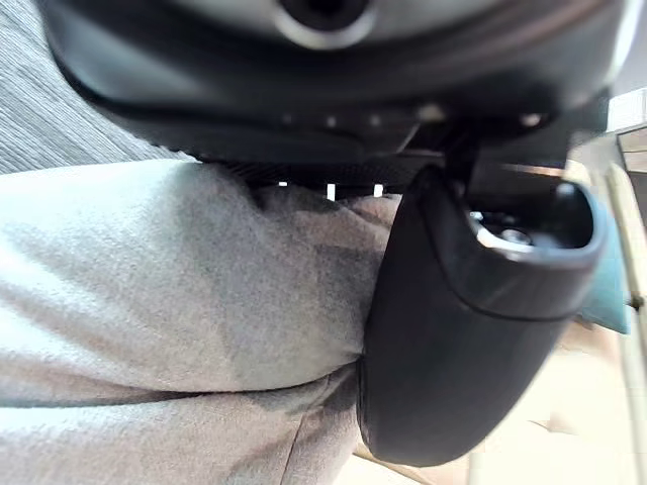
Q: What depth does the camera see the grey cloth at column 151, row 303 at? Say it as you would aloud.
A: seven centimetres
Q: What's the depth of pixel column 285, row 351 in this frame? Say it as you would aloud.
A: seven centimetres
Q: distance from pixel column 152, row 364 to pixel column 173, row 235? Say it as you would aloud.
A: three centimetres
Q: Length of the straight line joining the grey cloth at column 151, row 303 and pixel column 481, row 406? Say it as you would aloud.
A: seven centimetres
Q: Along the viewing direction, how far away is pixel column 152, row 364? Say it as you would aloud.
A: seven centimetres
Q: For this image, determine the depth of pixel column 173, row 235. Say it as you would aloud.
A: seven centimetres
